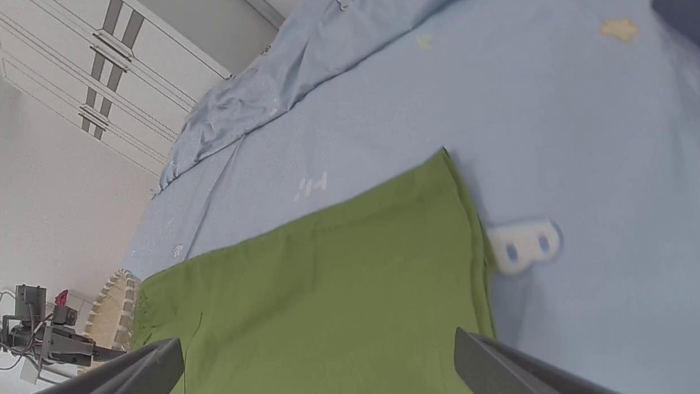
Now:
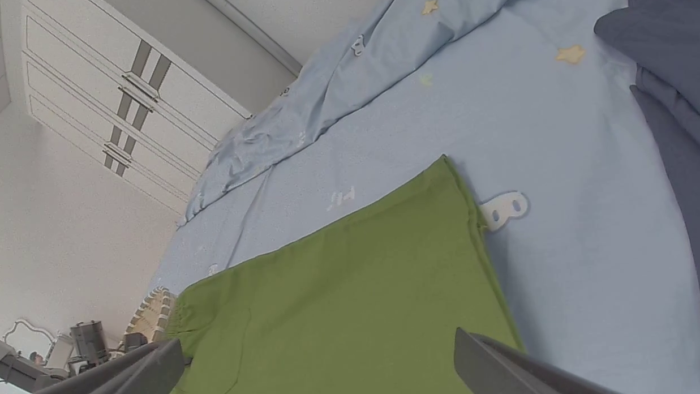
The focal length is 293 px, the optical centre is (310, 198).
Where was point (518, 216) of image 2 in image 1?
[545, 260]
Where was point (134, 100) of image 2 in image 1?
[107, 60]
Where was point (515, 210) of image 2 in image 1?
[542, 249]
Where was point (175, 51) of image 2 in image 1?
[148, 7]
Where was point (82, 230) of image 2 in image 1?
[63, 196]
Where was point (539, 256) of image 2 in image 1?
[567, 326]
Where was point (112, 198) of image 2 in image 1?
[92, 162]
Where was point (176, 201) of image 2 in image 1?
[157, 164]
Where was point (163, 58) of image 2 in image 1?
[135, 13]
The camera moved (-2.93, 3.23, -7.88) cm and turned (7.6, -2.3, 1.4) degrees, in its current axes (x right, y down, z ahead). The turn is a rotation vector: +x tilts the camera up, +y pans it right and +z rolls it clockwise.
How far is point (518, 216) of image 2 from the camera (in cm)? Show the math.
Same point in image 1: (545, 260)
Lens distortion: too large to triangulate
Depth by eye ~ 20.3 cm
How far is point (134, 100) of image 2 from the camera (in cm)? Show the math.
Same point in image 1: (107, 60)
Lens distortion: too large to triangulate
Depth by eye ~ 149.2 cm
